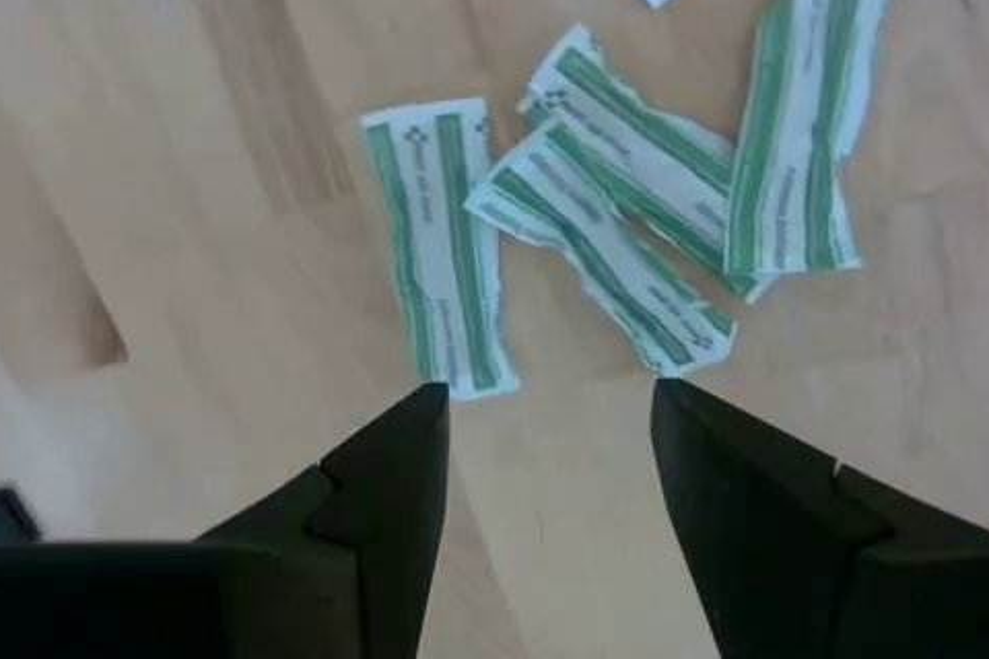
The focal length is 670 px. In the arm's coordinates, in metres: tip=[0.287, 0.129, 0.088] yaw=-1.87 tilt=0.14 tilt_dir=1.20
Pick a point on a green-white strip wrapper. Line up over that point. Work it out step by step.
Green-white strip wrapper: pixel (425, 141)
Where the gripper would land: (564, 253)
Error right in the image ~ -0.040 m
Error up in the image ~ 0.032 m
Image right, in the arm's axes = (cos(yaw), sin(yaw)) = (cos(-1.87), sin(-1.87)) = (-0.295, -0.956)
Image up, in the arm's axes = (-sin(yaw), cos(yaw)) = (0.956, -0.295)
Move = error right * image right + error up * image up = -0.040 * (-0.295, -0.956) + 0.032 * (0.956, -0.295) = (0.042, 0.029) m
Target = tip + move = (0.287, 0.129) + (0.042, 0.029) = (0.329, 0.158) m
Length of the move = sqrt(0.042**2 + 0.029**2) = 0.051 m
Lined up before the move (within 0.02 m)? 0.051 >= 0.02, so no
